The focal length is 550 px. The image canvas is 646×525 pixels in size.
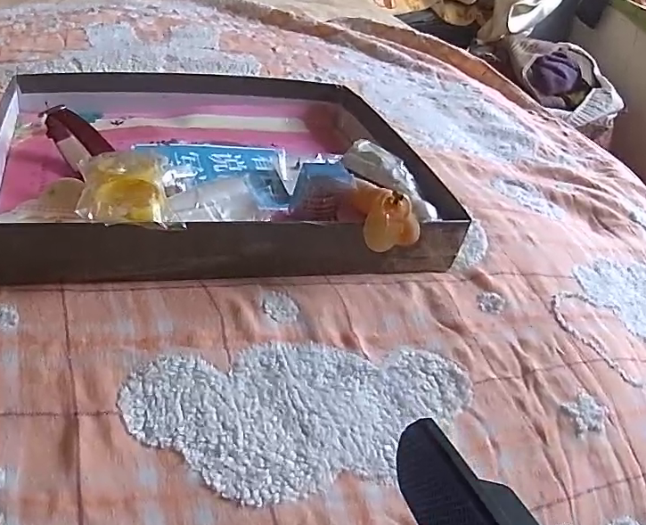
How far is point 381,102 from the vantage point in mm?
604

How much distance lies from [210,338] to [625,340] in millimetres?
307

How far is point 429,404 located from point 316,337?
7.1 centimetres

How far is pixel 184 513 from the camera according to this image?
197 mm

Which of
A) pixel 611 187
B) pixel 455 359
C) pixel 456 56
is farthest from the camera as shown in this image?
pixel 456 56

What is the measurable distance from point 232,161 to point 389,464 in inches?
9.91

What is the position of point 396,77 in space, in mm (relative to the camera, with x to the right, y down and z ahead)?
(108, -245, 712)

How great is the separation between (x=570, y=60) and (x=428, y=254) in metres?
1.588

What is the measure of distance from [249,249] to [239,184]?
63mm

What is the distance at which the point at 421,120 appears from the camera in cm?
58.3

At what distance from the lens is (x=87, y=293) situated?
26.7 cm

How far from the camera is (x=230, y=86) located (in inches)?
18.49

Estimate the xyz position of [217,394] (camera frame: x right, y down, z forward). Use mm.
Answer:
(-47, 61, 246)

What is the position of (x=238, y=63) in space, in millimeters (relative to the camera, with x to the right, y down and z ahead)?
(-91, -234, 613)

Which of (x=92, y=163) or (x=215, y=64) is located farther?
(x=215, y=64)

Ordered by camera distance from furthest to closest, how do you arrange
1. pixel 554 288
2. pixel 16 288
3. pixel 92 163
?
pixel 554 288 > pixel 92 163 > pixel 16 288

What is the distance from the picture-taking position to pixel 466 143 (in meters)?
0.570

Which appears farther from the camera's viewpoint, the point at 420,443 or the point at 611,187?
the point at 611,187

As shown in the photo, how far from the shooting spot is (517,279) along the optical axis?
0.379m

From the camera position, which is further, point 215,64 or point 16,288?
point 215,64

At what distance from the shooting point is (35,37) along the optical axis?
1.876 feet

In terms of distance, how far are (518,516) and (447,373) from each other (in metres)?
0.222

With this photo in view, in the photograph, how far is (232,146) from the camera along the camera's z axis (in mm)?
426
